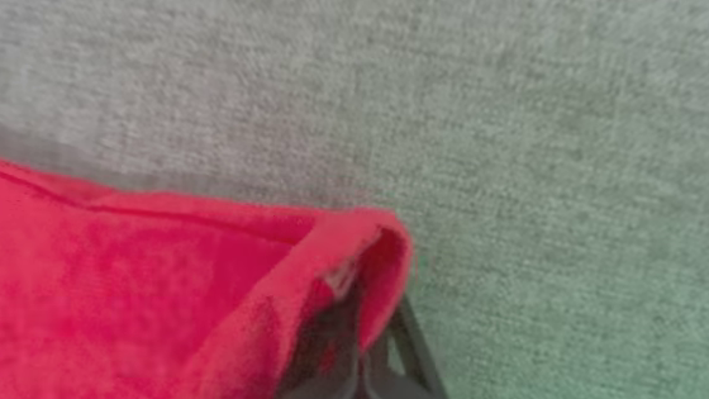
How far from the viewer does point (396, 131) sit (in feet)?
0.317

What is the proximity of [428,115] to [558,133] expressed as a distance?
0.020 m

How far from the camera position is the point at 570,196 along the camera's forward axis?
0.095 meters

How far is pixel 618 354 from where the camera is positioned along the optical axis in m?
0.096

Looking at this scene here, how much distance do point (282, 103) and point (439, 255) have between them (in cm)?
3.4

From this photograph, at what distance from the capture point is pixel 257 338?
0.279 ft

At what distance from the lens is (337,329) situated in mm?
86

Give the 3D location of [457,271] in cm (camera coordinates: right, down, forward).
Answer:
(1.6, 1.1, 9.7)

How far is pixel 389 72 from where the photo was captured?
0.097m

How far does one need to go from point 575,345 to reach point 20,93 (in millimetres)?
97

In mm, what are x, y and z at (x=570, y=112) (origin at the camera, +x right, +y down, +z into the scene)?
(33, -13, 95)

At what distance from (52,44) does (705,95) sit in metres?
0.103

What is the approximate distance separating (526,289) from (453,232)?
0.014 m

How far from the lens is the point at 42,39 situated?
10.1 cm

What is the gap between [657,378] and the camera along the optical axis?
0.315 feet

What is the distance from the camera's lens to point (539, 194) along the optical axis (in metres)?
0.096

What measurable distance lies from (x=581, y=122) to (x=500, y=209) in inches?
0.71

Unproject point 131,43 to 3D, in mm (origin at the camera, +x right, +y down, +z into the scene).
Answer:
(-36, -25, 100)
